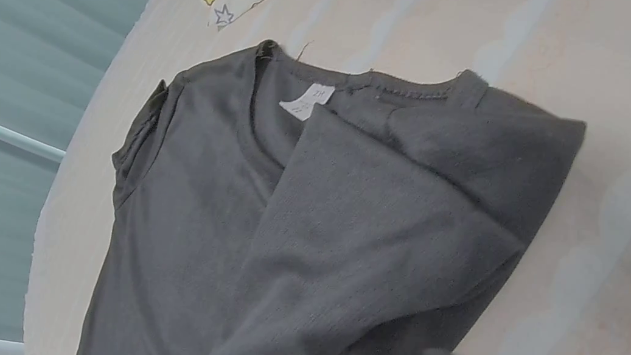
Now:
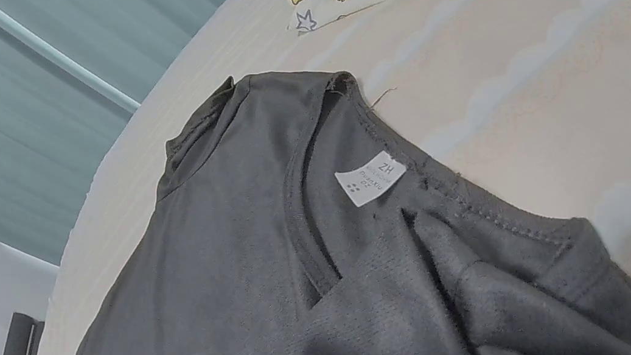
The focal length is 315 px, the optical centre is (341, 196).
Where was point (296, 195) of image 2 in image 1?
[250, 140]
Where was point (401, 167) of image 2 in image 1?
[330, 88]
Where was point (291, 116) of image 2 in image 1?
[230, 89]
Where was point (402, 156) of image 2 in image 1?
[329, 81]
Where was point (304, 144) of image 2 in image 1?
[247, 104]
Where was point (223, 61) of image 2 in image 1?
[148, 76]
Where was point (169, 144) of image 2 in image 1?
[115, 156]
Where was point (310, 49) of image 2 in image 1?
[232, 36]
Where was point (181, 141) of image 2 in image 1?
[126, 150]
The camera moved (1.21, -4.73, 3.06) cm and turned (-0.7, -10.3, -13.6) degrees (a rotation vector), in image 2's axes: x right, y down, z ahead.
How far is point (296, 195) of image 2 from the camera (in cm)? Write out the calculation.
Same point in image 1: (250, 140)
Lens distortion: small
Corrected for the turn = (250, 140) rotated by (0.7, 10.3, 13.6) degrees = (324, 125)
Disparity in y = 125 - 195 = -70 px
Pixels from centre = 125 - 196 = -71 px
Depth = (focal length · move down - pixels from centre · move ahead) / disparity = (315 · (-4.73) - (-71) · 3.06) / (-70) = (-1489.95 - (-217.26)) / (-70) = -1272.69 / (-70) = 18.2 cm
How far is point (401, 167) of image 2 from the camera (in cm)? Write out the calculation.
Same point in image 1: (330, 88)
Lens distortion: small
Corrected for the turn = (330, 88) rotated by (0.7, 10.3, 13.6) degrees = (413, 89)
Disparity in y = 89 - 167 = -78 px
Pixels from centre = 89 - 196 = -107 px
Depth = (focal length · move down - pixels from centre · move ahead) / disparity = (315 · (-4.73) - (-107) · 3.06) / (-78) = (-1489.95 - (-327.42)) / (-78) = -1162.53 / (-78) = 14.9 cm
